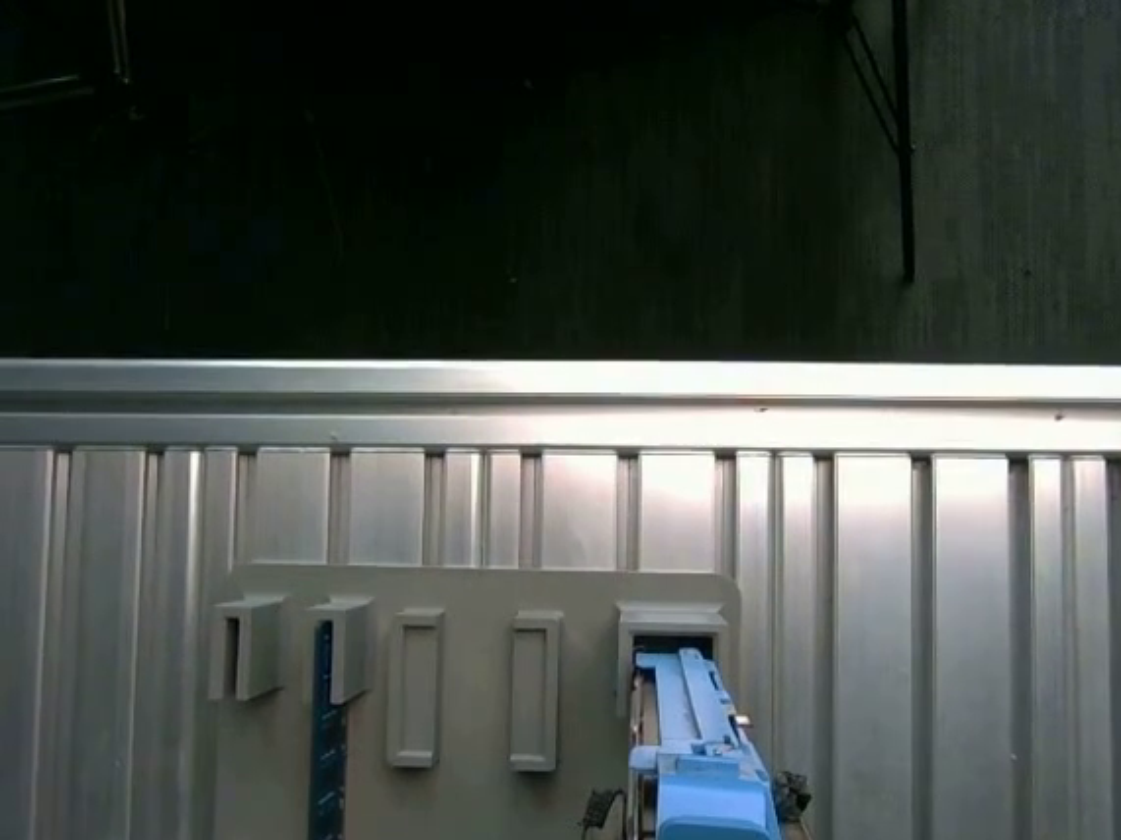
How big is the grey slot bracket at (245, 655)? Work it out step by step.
Actual size ≈ 3.7 cm
Edge pixels: (245, 599), (245, 699)
Size in the image = 699 - 599 = 100 px
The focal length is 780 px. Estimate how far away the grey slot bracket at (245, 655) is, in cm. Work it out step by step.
Distance = focal length × actual size / size in the image = 780 × 3.7 / 100 = 28.9 cm
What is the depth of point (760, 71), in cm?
111.8
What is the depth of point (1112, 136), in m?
1.10
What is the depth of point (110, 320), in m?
1.14
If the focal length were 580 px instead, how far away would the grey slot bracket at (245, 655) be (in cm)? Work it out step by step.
Distance = focal length × actual size / size in the image = 580 × 3.7 / 100 = 21.5 cm
